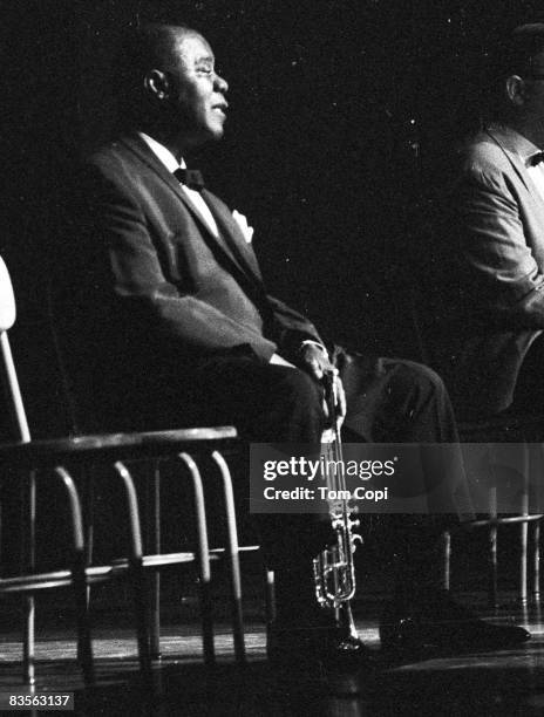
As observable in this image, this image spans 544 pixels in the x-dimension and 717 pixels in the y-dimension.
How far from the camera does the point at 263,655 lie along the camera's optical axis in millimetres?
4988

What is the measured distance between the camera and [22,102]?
7883 millimetres

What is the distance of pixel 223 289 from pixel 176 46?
558mm

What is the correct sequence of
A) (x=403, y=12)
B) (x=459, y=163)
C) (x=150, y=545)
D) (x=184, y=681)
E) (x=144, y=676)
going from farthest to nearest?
(x=403, y=12), (x=459, y=163), (x=150, y=545), (x=184, y=681), (x=144, y=676)

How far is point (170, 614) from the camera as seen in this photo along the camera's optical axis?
6.60 meters

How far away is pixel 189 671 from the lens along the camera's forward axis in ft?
14.9

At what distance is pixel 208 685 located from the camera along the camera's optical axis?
405cm

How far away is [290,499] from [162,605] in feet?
8.24

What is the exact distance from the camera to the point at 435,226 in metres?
6.29

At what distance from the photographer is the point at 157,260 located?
4.96m

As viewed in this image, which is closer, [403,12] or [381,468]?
[381,468]

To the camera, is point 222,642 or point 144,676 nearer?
point 144,676

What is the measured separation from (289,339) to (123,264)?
46 cm

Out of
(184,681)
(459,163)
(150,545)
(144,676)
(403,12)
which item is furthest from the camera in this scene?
(403,12)

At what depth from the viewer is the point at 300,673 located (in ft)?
14.2

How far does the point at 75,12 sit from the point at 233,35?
0.46 m

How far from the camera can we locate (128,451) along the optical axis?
3.76 metres

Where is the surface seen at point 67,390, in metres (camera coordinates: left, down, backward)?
(0.36, 0.06, -4.95)

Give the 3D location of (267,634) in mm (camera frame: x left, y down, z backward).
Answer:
(7, 463, -4676)

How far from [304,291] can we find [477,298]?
2040mm

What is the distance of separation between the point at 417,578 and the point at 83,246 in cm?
84

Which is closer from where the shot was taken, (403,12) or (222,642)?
(222,642)

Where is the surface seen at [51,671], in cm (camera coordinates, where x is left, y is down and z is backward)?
(38, 53, -474)
